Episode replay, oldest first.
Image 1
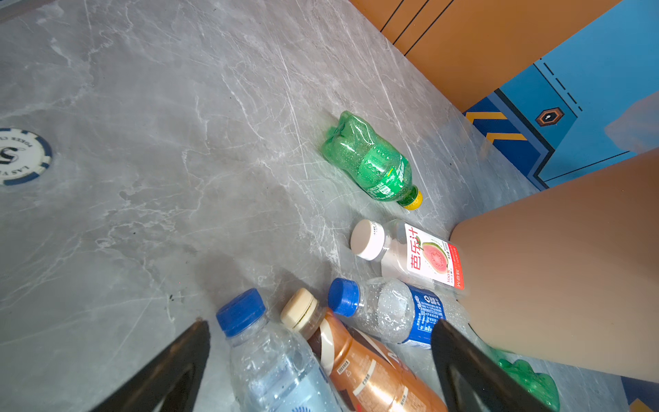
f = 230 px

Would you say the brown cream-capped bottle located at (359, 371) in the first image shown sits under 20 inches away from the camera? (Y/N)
Y.
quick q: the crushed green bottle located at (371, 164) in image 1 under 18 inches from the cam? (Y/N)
Y.
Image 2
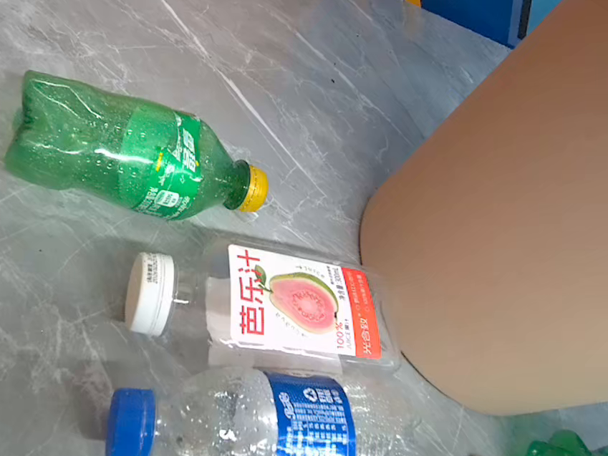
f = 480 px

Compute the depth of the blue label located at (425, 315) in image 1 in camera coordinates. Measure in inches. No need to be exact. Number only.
9
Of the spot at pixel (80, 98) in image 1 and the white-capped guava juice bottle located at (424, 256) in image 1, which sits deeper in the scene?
white-capped guava juice bottle located at (424, 256) in image 1
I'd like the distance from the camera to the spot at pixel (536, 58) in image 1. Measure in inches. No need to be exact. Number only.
18
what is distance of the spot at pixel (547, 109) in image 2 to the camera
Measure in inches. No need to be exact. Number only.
10
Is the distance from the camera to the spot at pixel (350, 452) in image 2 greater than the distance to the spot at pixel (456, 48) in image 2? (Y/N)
N.
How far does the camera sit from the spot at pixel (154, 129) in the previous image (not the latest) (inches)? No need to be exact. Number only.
8
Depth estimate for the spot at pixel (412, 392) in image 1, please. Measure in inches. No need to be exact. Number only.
7
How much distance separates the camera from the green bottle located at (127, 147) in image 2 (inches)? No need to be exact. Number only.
10
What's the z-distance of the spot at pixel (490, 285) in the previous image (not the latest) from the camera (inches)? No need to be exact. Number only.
12
